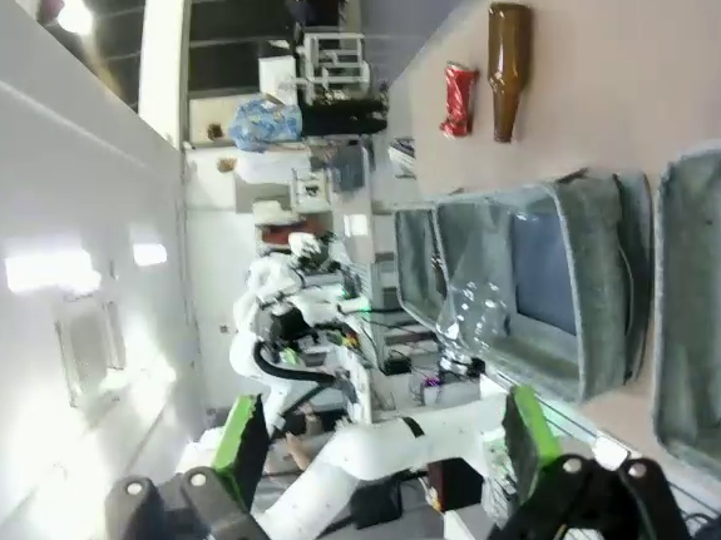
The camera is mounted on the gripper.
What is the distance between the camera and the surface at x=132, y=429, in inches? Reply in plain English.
The z-distance from the camera to the surface at x=132, y=429 is 123.9 in.
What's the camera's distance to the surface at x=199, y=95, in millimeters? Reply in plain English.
From the viewpoint of this photo, the surface at x=199, y=95 is 5167 mm away.
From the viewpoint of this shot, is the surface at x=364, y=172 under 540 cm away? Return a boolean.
True
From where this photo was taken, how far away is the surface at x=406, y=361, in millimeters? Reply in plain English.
Relative to the camera, the surface at x=406, y=361 sits at a depth of 2373 mm.
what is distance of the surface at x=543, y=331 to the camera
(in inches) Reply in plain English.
In this image, the depth of the surface at x=543, y=331 is roughly 22.0 in.
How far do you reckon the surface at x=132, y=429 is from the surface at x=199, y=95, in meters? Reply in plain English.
distance from the surface at x=132, y=429 to the surface at x=199, y=95 is roughly 4.000 m
